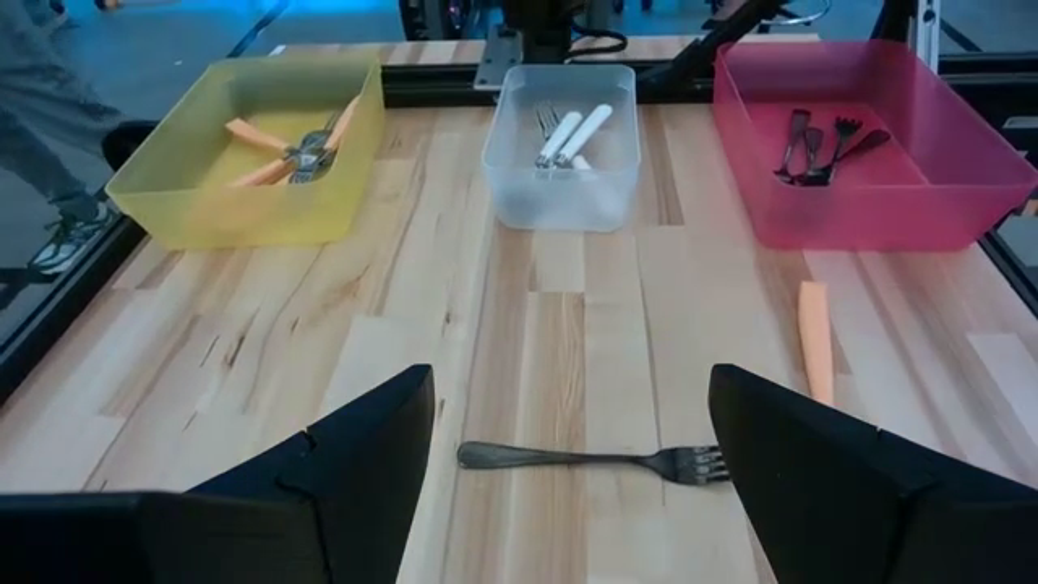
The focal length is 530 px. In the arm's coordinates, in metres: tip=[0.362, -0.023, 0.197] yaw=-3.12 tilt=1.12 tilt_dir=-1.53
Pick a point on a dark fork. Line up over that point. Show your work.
Dark fork: pixel (586, 459)
Going straight down, the gripper lands: below the image
Offset right in the image ≈ 0.019 m
Offset up in the image ≈ 0.087 m
Image right, in the arm's axes = (cos(yaw), sin(yaw)) = (cos(-3.12), sin(-3.12)) = (-1.000, -0.022)
Image up, in the arm's axes = (-sin(yaw), cos(yaw)) = (0.022, -1.000)
Move = offset right × image right + offset up × image up = 0.019 × (-1.000, -0.022) + 0.087 × (0.022, -1.000) = (-0.017, -0.087) m
Target = tip + move = (0.362, -0.023) + (-0.017, -0.087) = (0.345, -0.110) m
Distance to move = √((-0.017)² + (-0.087)²) = 0.089 m
Lined up before the move (within 0.02 m)? 0.089 ≥ 0.02, so no
